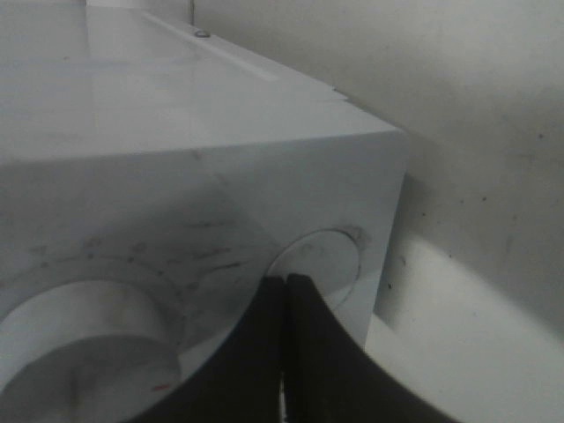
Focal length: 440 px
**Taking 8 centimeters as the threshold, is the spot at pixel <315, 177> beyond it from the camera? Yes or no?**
yes

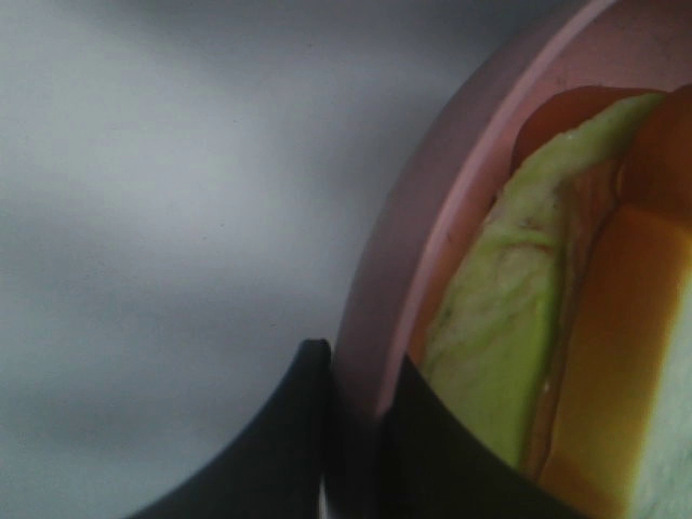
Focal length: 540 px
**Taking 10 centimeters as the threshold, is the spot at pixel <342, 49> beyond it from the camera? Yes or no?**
yes

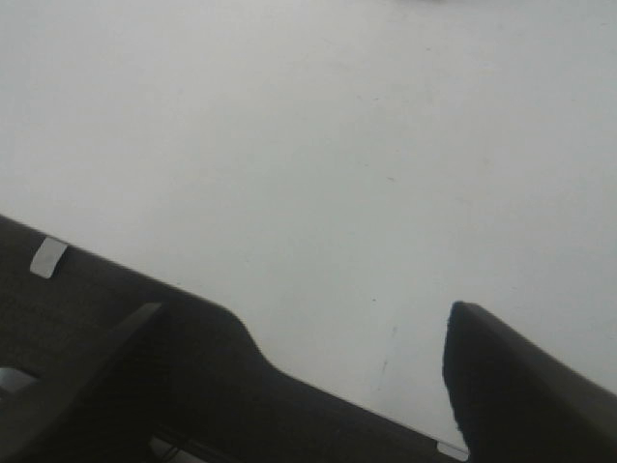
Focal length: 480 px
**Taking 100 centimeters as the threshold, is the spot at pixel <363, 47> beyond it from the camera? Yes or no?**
no

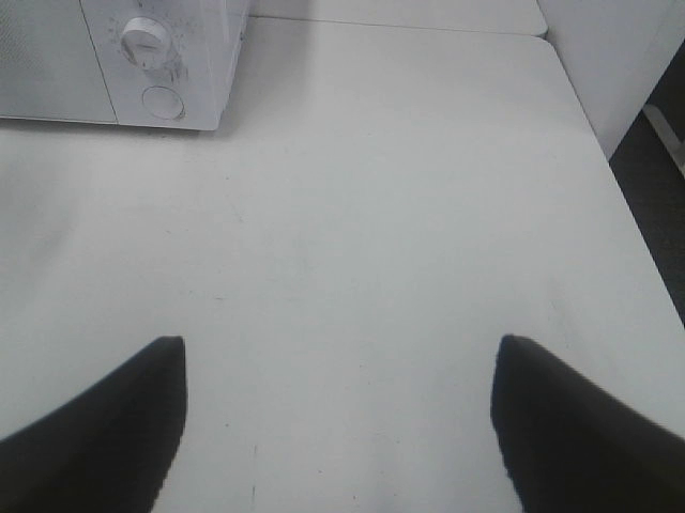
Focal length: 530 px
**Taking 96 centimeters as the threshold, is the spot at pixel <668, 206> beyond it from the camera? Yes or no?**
yes

